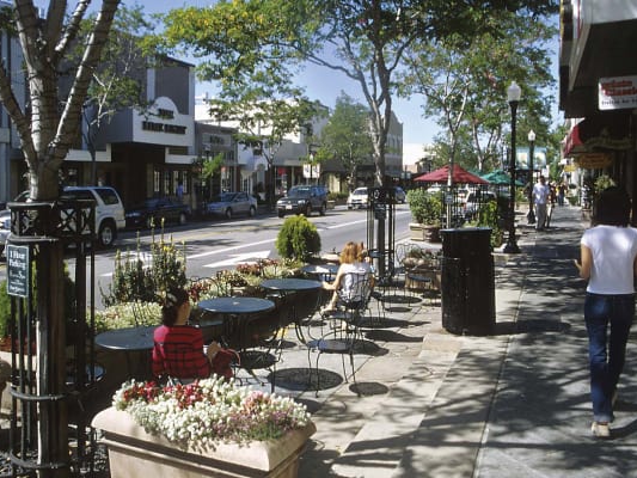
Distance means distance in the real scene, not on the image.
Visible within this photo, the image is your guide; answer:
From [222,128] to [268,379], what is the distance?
137 feet

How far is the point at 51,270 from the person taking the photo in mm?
4137

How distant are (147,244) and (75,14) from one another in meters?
17.1

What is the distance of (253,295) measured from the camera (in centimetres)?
966

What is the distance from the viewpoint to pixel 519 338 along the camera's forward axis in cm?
810

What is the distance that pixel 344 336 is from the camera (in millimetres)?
9215

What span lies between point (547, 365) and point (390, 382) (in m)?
1.57

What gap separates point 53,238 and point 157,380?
168 cm

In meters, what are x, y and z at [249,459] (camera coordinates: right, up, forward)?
(-0.37, -1.17, 3.65)

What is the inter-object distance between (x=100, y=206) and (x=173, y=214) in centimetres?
1092

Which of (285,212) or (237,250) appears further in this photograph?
(285,212)

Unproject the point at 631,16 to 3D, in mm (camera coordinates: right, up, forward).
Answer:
(3038, 2163, 6713)

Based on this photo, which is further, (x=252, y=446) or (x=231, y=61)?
(x=231, y=61)

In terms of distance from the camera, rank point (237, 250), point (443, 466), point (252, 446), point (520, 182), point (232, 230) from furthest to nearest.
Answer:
point (520, 182)
point (232, 230)
point (237, 250)
point (443, 466)
point (252, 446)

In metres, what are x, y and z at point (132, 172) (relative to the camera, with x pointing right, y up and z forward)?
(-10.72, 3.81, 39.49)

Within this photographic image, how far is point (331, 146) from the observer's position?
63171mm

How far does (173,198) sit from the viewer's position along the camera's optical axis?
33247mm

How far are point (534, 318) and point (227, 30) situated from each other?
979cm

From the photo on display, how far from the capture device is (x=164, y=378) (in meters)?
5.31

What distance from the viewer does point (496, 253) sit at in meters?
17.2

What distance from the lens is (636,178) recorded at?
597 inches

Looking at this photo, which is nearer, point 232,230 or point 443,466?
point 443,466

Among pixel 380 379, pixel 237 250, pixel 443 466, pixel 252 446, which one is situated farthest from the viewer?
pixel 237 250
